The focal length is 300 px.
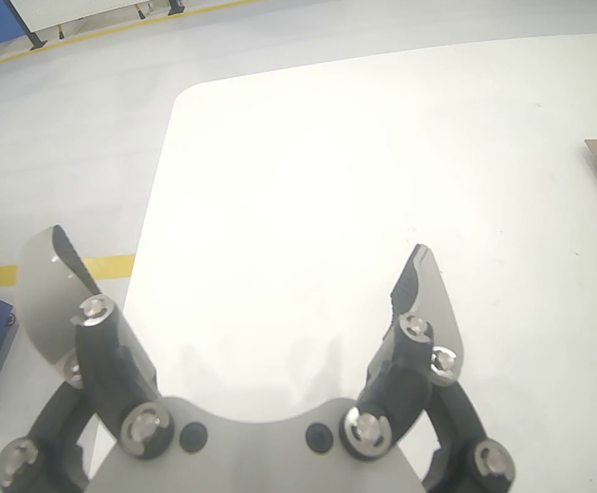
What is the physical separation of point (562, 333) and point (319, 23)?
239.1cm

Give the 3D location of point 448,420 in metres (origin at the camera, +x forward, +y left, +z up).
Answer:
(0.078, -0.037, -0.043)

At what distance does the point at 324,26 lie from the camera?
1.978 metres

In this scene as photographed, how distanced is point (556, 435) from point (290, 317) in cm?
21.0

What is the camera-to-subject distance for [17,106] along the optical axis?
1.865 metres

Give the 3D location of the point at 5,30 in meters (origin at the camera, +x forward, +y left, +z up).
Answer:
(2.312, 2.881, 2.145)

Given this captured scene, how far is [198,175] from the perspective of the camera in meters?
0.374

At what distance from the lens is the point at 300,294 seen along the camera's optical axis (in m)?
0.283

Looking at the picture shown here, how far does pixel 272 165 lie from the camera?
0.375 meters

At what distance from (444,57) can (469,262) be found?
0.378 metres

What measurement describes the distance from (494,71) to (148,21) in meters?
3.116

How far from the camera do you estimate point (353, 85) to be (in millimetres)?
456

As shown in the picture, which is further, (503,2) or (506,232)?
(503,2)

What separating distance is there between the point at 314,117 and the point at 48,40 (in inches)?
148.73

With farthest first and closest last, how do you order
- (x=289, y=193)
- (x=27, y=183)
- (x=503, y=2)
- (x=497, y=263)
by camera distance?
(x=503, y=2) > (x=27, y=183) > (x=289, y=193) > (x=497, y=263)

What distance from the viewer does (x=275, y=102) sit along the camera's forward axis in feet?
1.469

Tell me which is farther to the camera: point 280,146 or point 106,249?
point 106,249

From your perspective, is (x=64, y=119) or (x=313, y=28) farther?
(x=313, y=28)

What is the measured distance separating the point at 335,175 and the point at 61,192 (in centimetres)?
159.6

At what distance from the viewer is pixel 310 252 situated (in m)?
0.307

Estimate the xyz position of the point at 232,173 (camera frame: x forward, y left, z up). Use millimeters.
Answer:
(372, 84, 94)

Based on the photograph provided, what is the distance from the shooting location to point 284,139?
1.317 feet

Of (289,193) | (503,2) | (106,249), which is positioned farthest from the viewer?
(503,2)
